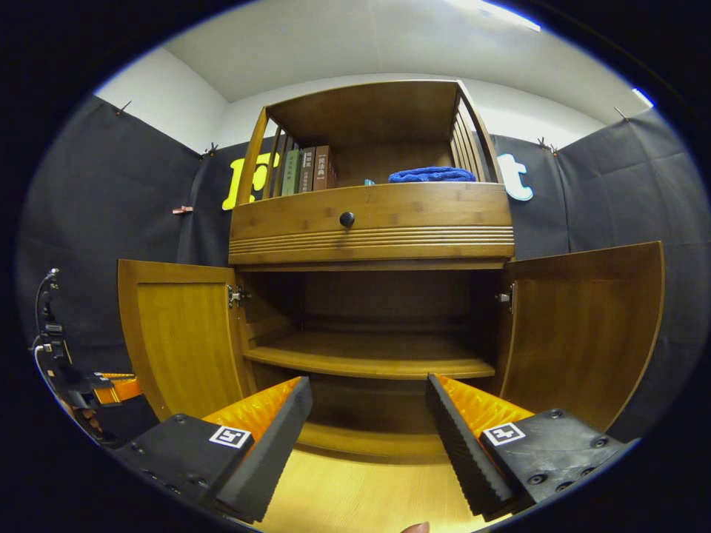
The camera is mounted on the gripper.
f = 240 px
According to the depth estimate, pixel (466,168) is 0.588 m from the camera.
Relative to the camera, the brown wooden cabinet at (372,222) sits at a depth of 0.391 m.
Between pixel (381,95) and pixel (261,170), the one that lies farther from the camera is pixel (261,170).
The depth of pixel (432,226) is 0.367 m.
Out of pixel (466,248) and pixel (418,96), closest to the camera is pixel (466,248).
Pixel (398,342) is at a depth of 0.601 m.
